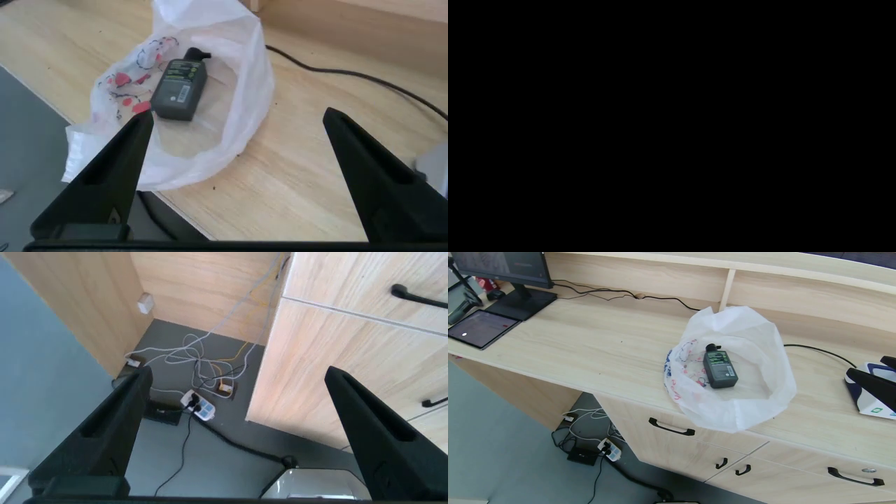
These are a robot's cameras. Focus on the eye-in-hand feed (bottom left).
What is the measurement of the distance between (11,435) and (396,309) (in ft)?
4.56

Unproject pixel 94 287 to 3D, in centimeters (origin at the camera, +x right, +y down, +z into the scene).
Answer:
(-48.3, -35.1, 86.9)

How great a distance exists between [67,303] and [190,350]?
55.4 cm

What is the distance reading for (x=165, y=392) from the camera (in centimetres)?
109.1

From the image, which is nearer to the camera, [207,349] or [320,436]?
[320,436]

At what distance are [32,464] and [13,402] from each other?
12.78 inches

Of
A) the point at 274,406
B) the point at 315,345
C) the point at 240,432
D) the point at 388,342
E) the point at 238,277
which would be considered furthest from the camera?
the point at 240,432

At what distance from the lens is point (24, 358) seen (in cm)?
118.0

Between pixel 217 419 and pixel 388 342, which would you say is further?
pixel 217 419

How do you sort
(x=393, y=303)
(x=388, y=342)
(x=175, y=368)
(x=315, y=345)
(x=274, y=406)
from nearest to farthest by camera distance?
(x=393, y=303)
(x=388, y=342)
(x=315, y=345)
(x=274, y=406)
(x=175, y=368)

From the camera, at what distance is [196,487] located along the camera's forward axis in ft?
3.02

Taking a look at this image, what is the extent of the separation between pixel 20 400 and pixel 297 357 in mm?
1239

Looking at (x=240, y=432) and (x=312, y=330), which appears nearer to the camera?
(x=312, y=330)

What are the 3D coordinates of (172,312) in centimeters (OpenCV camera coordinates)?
(-26.3, -35.4, 120.2)

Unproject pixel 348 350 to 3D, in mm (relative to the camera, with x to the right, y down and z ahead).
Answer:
(263, -64, 487)

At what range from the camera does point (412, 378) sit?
1.640ft

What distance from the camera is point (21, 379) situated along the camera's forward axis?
1124 mm

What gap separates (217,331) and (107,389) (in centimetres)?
61.2

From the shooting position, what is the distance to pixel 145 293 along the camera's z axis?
3.755 ft

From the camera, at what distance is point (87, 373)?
3.747ft

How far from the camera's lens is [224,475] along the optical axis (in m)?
0.94

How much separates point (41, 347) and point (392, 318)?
1488 millimetres

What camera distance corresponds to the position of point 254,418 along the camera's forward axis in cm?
95.7
